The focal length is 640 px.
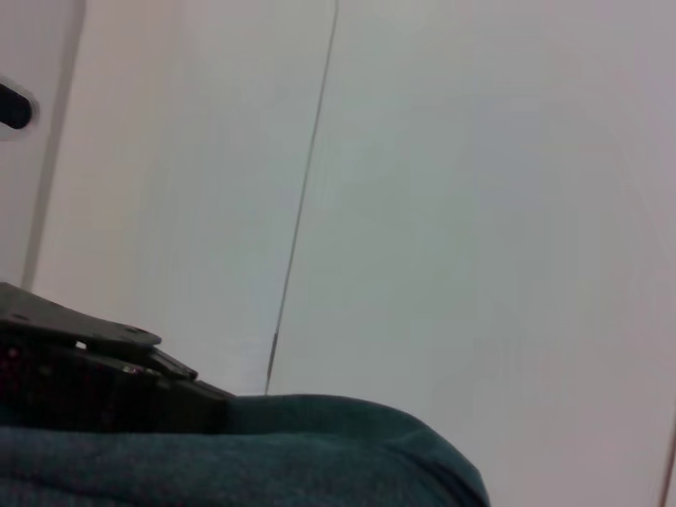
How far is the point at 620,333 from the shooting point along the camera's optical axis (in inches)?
15.99

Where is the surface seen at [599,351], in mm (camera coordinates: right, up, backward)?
(163, -61, -414)

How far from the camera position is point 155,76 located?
35.96 inches

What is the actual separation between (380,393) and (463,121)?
0.768ft

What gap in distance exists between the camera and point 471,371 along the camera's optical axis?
0.479 metres

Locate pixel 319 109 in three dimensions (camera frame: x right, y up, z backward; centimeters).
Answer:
(-2.6, 14.8, -64.6)

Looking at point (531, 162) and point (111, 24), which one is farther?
point (111, 24)

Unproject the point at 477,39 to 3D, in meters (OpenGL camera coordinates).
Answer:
(0.106, 0.173, -0.513)

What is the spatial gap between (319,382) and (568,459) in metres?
0.245

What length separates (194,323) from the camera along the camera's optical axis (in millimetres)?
761

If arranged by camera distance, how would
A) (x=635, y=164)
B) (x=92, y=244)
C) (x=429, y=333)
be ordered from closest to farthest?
(x=635, y=164), (x=429, y=333), (x=92, y=244)

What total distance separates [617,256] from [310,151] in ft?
1.088

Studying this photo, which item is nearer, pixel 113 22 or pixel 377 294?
pixel 377 294

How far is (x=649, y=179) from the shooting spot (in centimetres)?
40.6

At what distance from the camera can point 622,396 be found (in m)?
0.401

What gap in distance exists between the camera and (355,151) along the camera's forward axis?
59.9 centimetres

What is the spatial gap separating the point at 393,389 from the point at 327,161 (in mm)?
232

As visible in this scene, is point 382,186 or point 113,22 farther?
point 113,22

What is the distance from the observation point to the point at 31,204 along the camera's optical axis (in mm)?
1197

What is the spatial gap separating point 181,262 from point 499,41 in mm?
477

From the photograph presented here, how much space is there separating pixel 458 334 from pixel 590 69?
0.691ft

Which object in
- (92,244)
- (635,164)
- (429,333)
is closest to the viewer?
(635,164)

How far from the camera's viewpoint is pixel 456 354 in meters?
0.490
